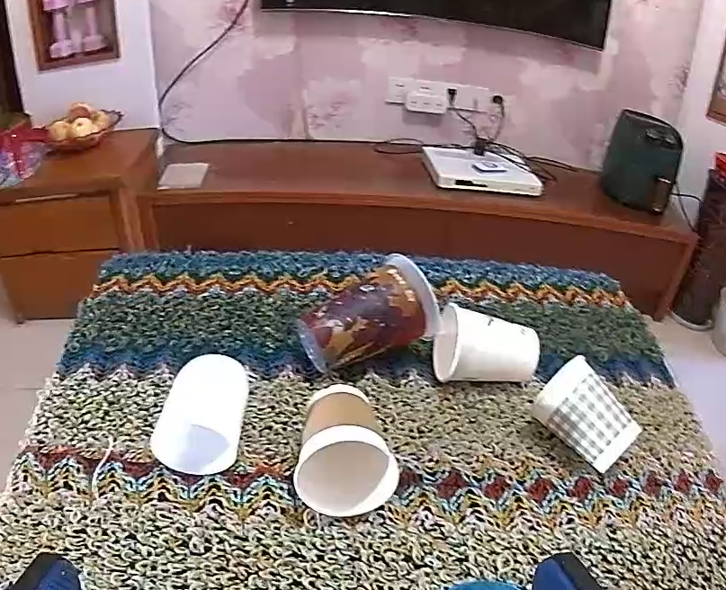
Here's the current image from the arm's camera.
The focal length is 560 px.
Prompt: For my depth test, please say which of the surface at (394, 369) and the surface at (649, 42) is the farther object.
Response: the surface at (649, 42)

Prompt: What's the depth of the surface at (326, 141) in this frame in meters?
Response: about 1.82 m

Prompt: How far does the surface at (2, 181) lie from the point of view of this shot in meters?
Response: about 1.23 m

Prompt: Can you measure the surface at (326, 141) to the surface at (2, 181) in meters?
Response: about 1.03 m

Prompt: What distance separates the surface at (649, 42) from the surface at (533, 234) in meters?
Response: about 0.91 m

